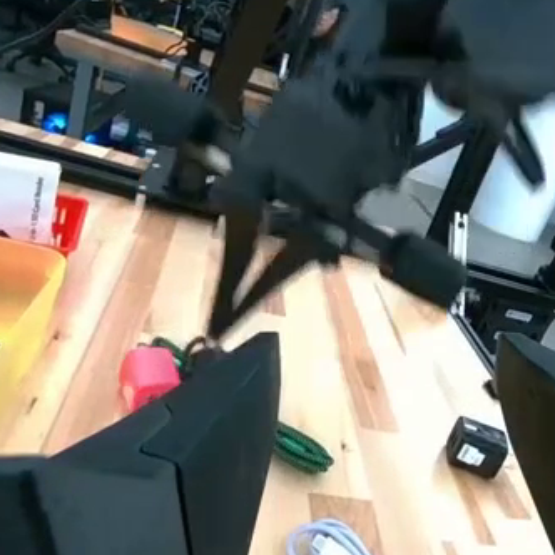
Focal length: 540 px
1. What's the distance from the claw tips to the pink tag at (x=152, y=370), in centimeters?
29.9
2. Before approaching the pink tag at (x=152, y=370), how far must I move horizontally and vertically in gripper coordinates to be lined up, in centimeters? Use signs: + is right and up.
(-14.0, -13.8)
